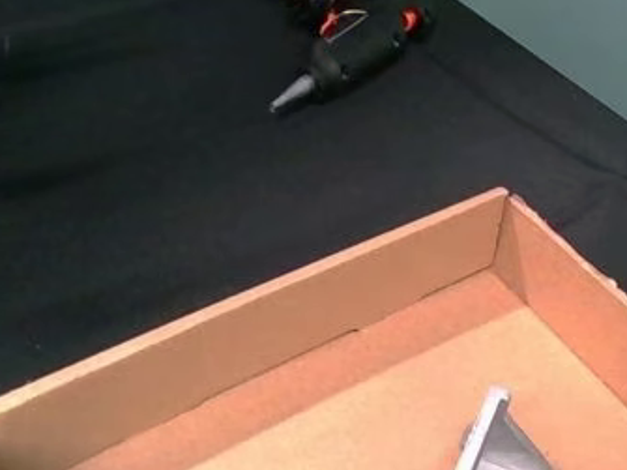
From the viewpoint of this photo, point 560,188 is 33.7 cm away.
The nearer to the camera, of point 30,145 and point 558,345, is point 558,345.
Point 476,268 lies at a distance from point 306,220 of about 7.8 cm.
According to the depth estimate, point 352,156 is 35.7 cm from the camera.
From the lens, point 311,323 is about 26.3 cm away.
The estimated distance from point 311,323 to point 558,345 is 9.5 cm.
